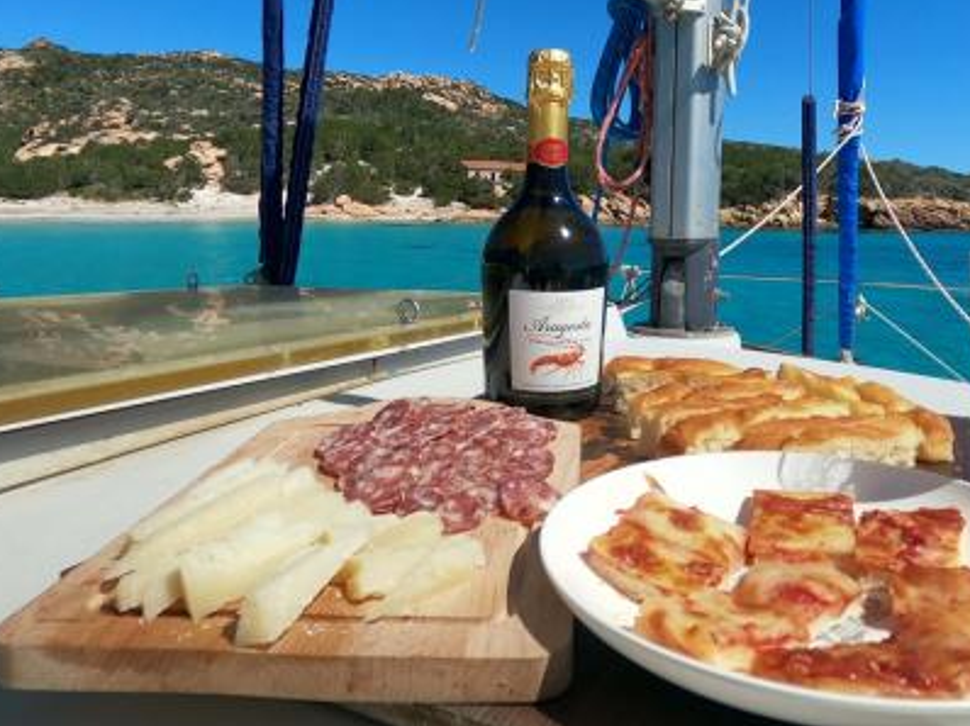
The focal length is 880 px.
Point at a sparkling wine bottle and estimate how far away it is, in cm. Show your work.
Pixel: (547, 269)
Opposite edges: (542, 410), (547, 49)
Span in pixels = √((547 - 542)² + (410 - 49)²) = 361 px
Actual span ≈ 28.7 cm
Depth = focal length · actual span / span in pixels = 880 · 28.7 / 361 = 70.0 cm
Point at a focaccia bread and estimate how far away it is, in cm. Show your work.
Pixel: (771, 412)
Opposite edges: (612, 393), (951, 432)
Span in pixels = √((951 - 612)² + (432 - 393)²) = 341 px
Actual span ≈ 25.8 cm
Depth = focal length · actual span / span in pixels = 880 · 25.8 / 341 = 66.6 cm
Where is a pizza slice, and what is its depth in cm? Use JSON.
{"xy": [939, 644], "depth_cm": 36.9}
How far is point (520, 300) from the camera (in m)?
0.67
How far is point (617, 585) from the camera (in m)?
0.43
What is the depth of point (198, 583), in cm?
40.1
